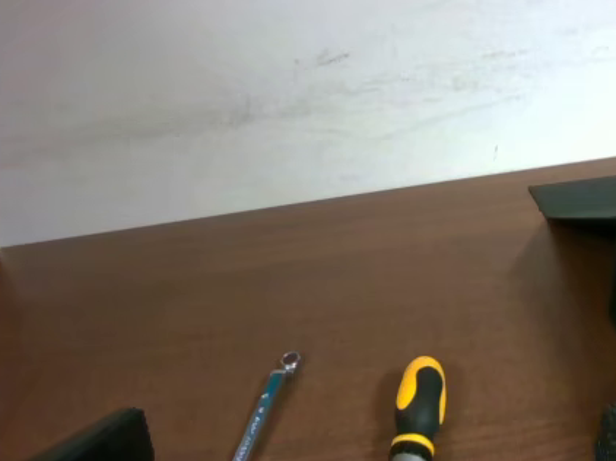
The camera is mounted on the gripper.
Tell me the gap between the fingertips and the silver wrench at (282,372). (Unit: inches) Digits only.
10.5
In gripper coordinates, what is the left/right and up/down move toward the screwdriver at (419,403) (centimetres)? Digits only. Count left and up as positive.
(-2.6, -12.4)
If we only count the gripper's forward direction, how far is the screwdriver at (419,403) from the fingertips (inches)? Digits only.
5.6
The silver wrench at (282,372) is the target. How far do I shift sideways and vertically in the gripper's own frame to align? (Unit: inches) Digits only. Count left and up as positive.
(2.7, -6.0)
